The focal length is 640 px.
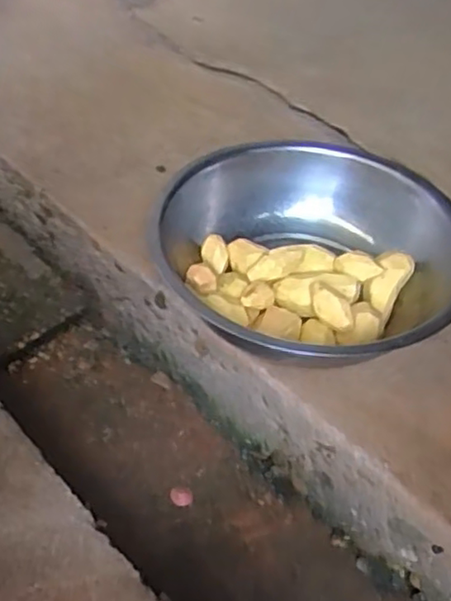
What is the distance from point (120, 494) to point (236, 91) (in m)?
0.771

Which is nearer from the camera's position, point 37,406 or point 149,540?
point 149,540

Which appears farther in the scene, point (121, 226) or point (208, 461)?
point (121, 226)

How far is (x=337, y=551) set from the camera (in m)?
0.755

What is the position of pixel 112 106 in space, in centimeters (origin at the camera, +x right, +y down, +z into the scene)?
(-19.8, -33.4, 116.5)

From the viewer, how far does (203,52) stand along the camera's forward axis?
1330mm

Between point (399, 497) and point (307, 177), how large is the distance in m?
0.467

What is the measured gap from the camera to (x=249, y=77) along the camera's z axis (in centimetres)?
126.7

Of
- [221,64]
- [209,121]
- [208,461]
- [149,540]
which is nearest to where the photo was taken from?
[149,540]

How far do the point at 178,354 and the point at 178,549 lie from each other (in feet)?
0.859

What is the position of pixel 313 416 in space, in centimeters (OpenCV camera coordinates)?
(10.0, 13.3, 72.5)

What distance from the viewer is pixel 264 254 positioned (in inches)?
32.31

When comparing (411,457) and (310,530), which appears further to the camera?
(310,530)

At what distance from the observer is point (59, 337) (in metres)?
0.956

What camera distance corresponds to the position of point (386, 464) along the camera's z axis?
0.669 meters

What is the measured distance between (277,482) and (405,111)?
2.391ft

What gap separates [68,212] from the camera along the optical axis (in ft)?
3.073

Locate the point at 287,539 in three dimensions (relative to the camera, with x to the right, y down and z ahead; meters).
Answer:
(0.077, 0.293, 0.758)

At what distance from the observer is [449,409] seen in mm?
748

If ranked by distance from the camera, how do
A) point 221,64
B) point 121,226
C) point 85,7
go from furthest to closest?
point 85,7 → point 221,64 → point 121,226

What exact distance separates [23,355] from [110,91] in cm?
53.2

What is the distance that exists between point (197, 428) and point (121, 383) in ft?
0.440

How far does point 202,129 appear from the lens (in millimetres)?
1115
